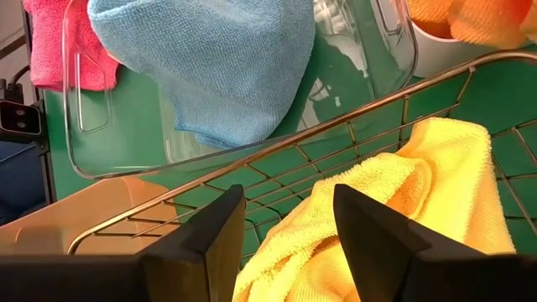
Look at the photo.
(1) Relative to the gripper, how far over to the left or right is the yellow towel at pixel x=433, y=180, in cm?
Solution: 8.4 cm to the right.
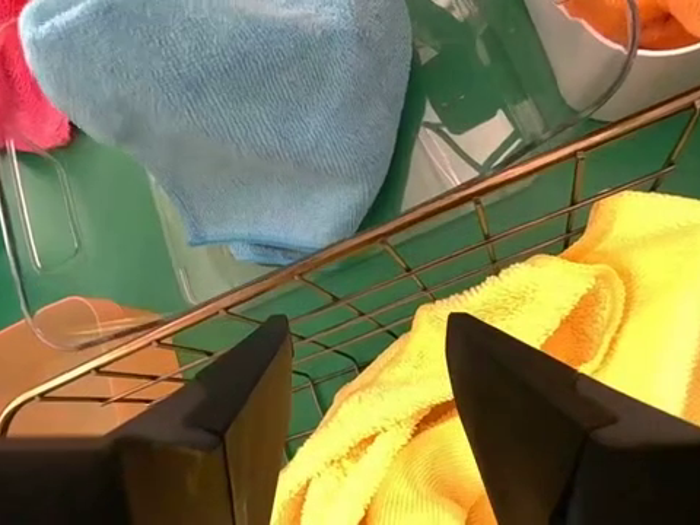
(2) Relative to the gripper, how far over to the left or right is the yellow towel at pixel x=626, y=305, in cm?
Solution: 8.9 cm to the right.
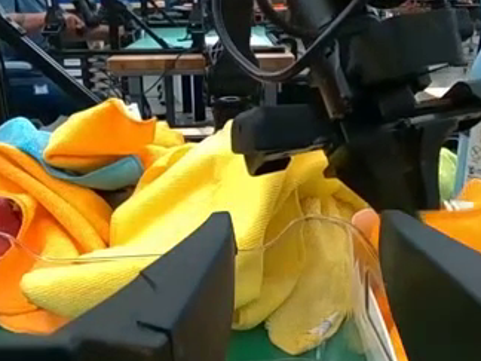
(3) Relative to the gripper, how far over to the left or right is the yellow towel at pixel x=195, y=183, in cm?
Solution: 6.3 cm to the left.
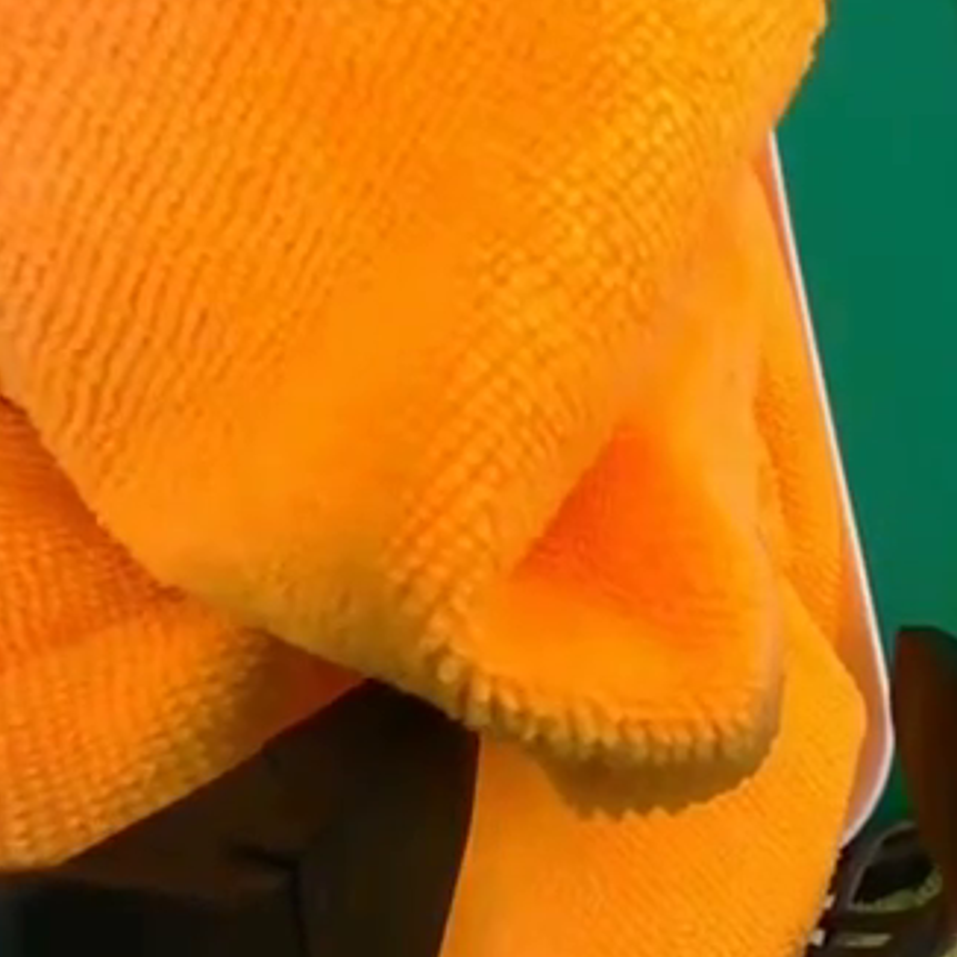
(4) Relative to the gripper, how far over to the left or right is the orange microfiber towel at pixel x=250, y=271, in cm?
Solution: 4.1 cm to the left.
